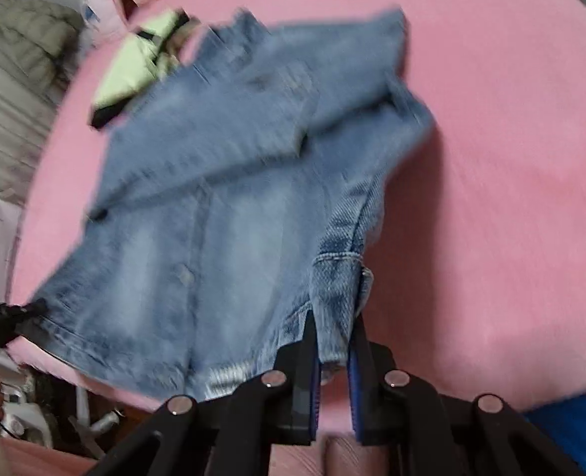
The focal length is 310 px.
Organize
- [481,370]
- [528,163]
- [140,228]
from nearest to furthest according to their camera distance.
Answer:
[481,370]
[528,163]
[140,228]

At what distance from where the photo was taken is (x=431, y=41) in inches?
11.75

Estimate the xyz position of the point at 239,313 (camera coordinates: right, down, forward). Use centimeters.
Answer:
(-5.1, 6.9, 27.5)

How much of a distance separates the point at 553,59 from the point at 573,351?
1.089ft

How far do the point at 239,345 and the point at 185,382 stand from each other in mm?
77

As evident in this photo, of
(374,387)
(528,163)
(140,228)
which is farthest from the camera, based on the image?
(140,228)

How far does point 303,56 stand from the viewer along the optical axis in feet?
1.253

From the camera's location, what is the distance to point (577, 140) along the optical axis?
0.620ft

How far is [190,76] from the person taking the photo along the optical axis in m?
0.489

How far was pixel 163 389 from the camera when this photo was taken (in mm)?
278

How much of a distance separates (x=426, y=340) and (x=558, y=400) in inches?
5.03

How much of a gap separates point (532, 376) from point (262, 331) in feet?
0.746

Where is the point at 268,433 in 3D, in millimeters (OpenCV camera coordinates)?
(-8, 48, 65)

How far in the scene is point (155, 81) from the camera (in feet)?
1.714

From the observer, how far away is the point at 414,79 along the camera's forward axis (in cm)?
28.9

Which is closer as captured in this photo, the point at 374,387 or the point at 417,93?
the point at 374,387

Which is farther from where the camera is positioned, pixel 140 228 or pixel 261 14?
pixel 261 14

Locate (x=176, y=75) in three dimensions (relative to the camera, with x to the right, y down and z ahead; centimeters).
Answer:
(-23.5, -31.1, 50.6)

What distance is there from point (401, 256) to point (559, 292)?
0.453ft

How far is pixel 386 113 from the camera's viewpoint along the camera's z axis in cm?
28.1

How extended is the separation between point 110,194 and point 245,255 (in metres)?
0.324

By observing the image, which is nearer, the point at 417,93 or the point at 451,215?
the point at 451,215

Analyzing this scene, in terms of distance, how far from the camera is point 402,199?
0.817ft
